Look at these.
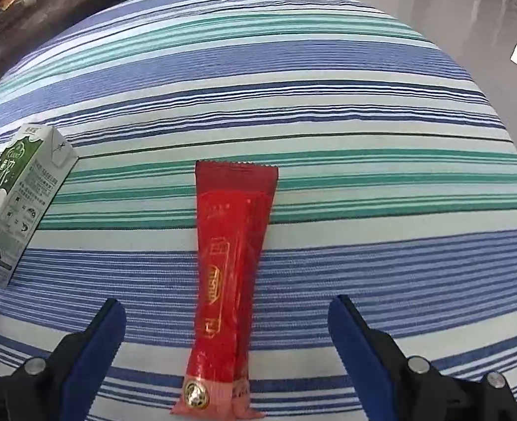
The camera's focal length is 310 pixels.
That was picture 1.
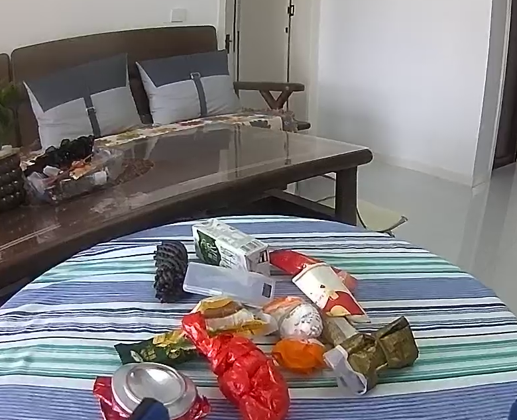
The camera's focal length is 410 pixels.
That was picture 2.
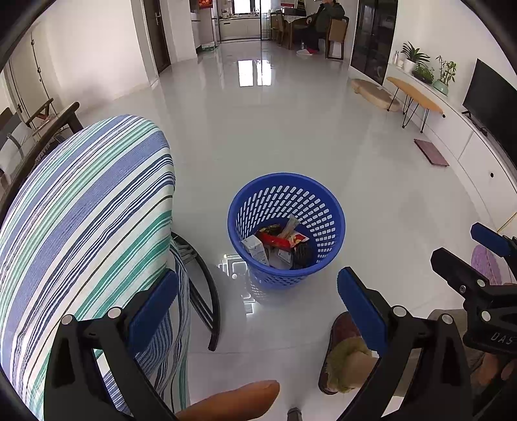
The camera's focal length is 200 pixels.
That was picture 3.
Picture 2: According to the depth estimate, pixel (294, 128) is two hundred eighteen centimetres from the camera.
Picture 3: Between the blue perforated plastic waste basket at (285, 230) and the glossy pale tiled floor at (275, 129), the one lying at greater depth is the glossy pale tiled floor.
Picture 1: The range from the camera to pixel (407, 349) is thirteen centimetres.
